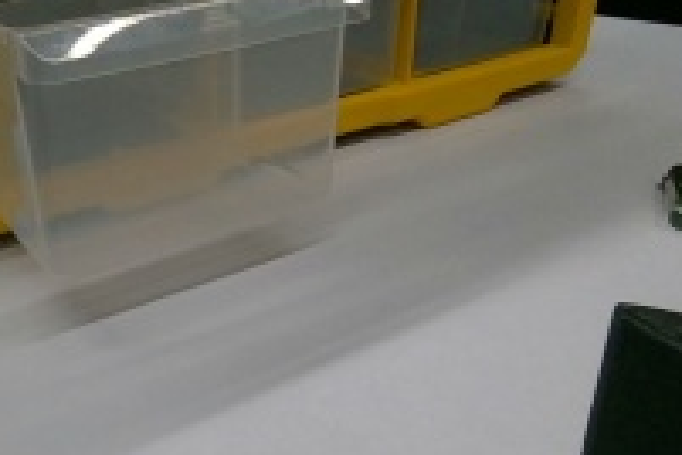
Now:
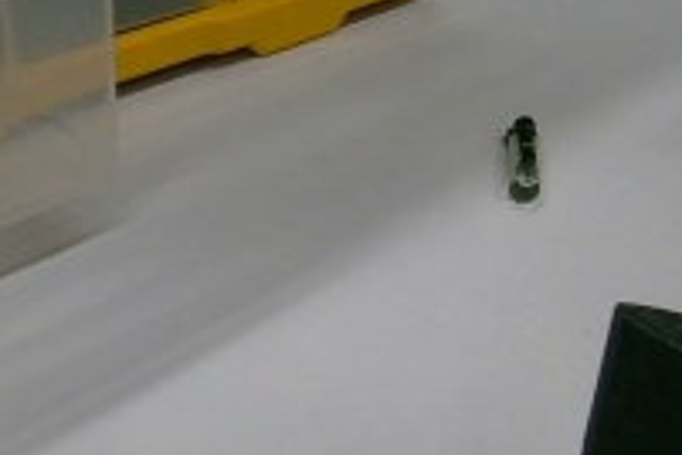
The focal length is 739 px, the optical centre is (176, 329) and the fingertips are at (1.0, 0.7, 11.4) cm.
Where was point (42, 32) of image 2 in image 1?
[272, 85]
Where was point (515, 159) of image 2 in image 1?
[673, 197]
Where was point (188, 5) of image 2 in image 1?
[363, 84]
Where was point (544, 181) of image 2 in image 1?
out of view
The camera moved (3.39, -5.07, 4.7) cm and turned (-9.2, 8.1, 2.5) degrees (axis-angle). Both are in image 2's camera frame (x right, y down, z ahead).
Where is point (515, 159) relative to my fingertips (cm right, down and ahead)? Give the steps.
Same point in image 1: (673, 197)
Lens distortion: small
With the camera's turn undone = (673, 197) rotated by (9.2, -8.1, -2.5) degrees = (542, 67)
Parallax in y = 67 - 159 = -92 px
Pixels from centre = 67 - 329 = -262 px
Depth = (focal length × move down - pixels from centre × move ahead) / parallax = (739 × (-5.07) - (-262) × 4.7) / (-92) = (-3746.73 - (-1231.4)) / (-92) = -2515.33 / (-92) = 27.3 cm
Right of the camera = (x - centre x) × depth / focal length = (515 - 176) × 27.3 / 739 = 12.5 cm
Down from the camera = (y - centre y) × depth / focal length = (159 - 329) × 27.3 / 739 = -6.3 cm
From the fingertips = (right, down, depth) - fingertips = (12.5, -6.3, 27.3) - (1.0, 0.7, 11.4) = (11.5, -7.0, 15.9) cm
Between the fingers? no
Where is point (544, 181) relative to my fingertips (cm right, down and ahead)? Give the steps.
Same point in image 1: out of view, so can't triangulate
Depth by eye ≈ 26.7 cm
Right of the camera = (x - centre x) × depth / focal length = (544 - 176) × 26.7 / 739 = 13.3 cm
Down from the camera = (y - centre y) × depth / focal length = (181 - 329) × 26.7 / 739 = -5.3 cm
From the fingertips = (right, down, depth) - fingertips = (13.3, -5.3, 26.7) - (1.0, 0.7, 11.4) = (12.3, -6.0, 15.3) cm
Between the fingers? no
